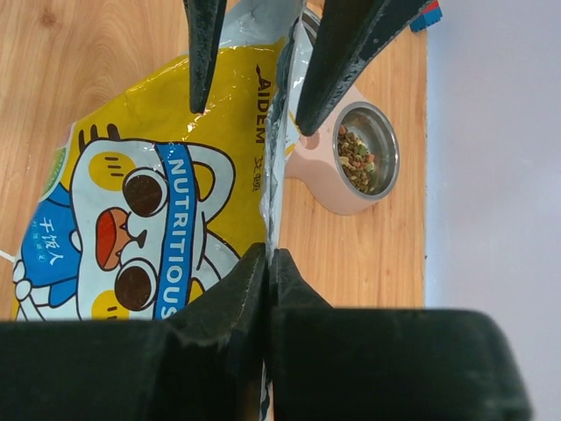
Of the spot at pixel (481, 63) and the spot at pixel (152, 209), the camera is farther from the spot at pixel (481, 63).
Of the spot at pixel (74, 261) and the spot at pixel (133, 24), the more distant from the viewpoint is the spot at pixel (133, 24).
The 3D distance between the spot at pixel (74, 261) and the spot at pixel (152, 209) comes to 5.8 centimetres.
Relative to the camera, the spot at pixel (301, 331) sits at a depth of 3.3 centimetres.
